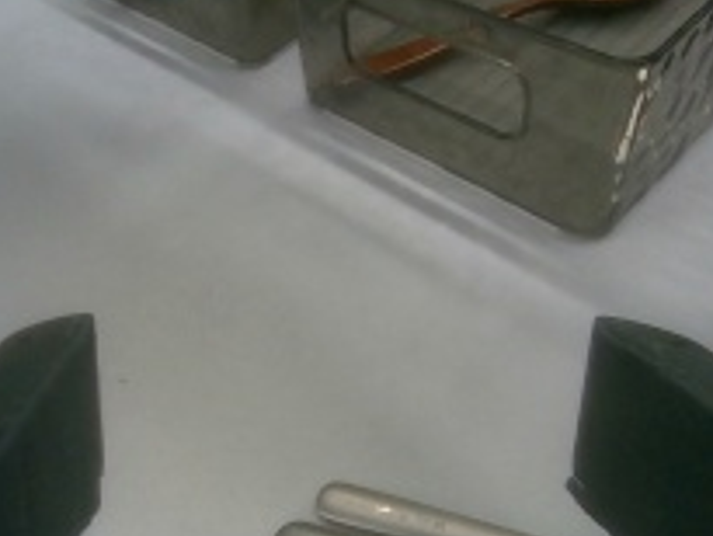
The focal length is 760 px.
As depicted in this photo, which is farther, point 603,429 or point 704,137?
point 704,137

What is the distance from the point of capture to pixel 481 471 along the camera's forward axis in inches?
9.09

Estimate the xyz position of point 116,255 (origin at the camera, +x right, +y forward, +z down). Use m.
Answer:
(-0.098, 0.299, -0.005)

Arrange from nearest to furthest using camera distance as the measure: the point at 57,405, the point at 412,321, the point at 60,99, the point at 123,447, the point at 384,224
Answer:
the point at 57,405
the point at 123,447
the point at 412,321
the point at 384,224
the point at 60,99

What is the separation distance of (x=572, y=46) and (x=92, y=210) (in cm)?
19.9

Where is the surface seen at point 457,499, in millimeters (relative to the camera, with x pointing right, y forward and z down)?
(29, 226, 69)

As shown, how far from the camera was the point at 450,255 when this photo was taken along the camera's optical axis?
0.943 ft

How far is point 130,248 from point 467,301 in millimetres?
135

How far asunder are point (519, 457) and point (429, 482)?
2.8cm

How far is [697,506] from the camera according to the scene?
84 millimetres

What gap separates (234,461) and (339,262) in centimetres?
8.8

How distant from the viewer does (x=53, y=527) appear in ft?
0.256

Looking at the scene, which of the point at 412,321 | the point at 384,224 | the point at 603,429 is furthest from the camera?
the point at 384,224

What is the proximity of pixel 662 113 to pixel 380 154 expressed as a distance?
0.110 metres

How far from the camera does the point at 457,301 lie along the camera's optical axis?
0.898 ft

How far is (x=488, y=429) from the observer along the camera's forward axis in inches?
9.43

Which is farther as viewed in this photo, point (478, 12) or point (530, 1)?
point (530, 1)

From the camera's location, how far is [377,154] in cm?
32.6

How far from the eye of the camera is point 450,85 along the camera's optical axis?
351 millimetres

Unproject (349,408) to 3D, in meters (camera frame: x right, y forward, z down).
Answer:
(-0.003, 0.247, 0.046)

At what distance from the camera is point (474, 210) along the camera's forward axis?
30.1 cm

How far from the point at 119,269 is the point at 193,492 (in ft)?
0.341
